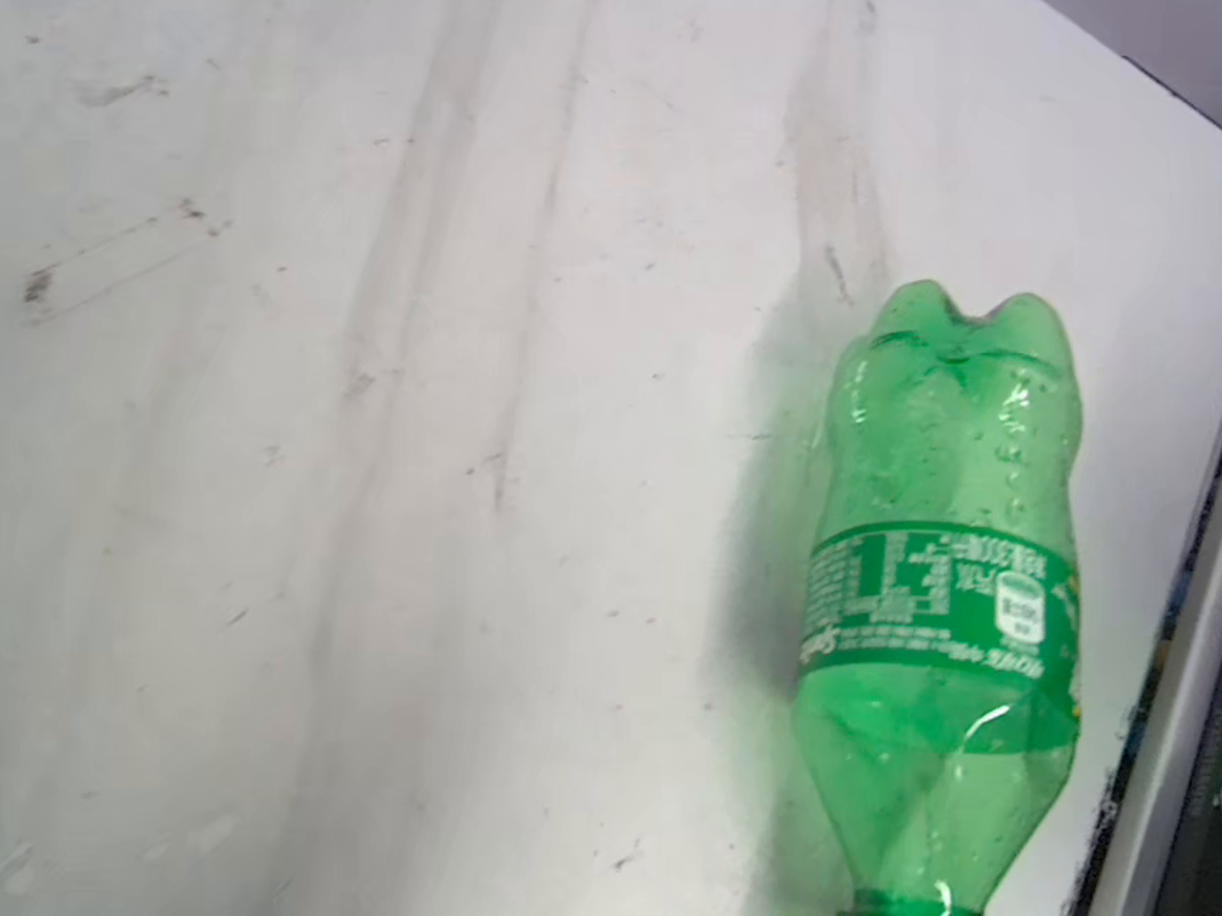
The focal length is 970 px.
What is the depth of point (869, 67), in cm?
34.4
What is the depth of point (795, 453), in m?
0.28
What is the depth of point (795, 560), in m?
0.26
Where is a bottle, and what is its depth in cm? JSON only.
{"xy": [945, 593], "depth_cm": 20.1}
